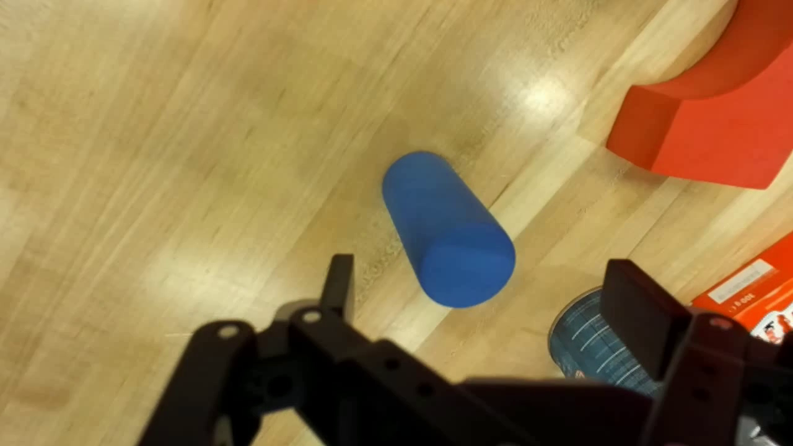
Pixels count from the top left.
The distance of the red arched block at x=718, y=136 from the blue cylinder at x=446, y=217 is about 13.8 cm.
The span of the blue cylinder from edge to edge is 3.5 cm.
Seen from the camera, of the red arched block and the blue cylinder the further one is the red arched block.
